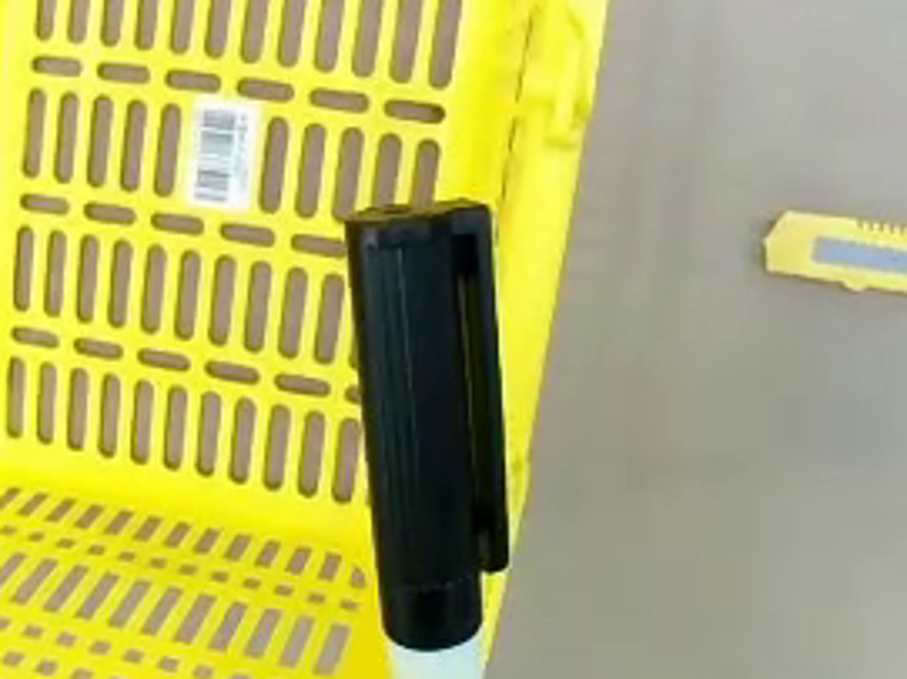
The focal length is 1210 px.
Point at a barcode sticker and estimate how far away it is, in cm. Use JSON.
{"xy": [225, 128], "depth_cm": 42.7}
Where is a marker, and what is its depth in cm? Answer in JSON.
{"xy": [420, 262], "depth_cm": 11.8}
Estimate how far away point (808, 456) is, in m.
0.435
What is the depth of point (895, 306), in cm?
41.3
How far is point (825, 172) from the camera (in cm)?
40.4
